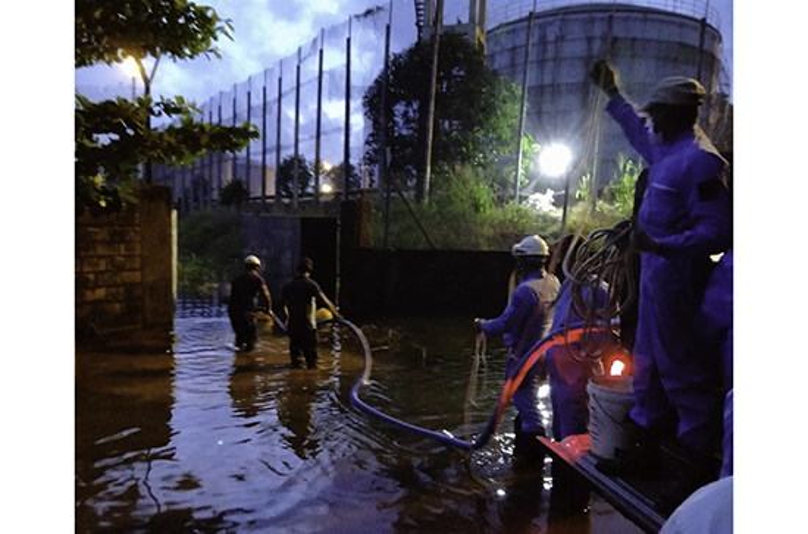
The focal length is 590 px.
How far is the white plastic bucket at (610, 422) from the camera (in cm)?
255.1
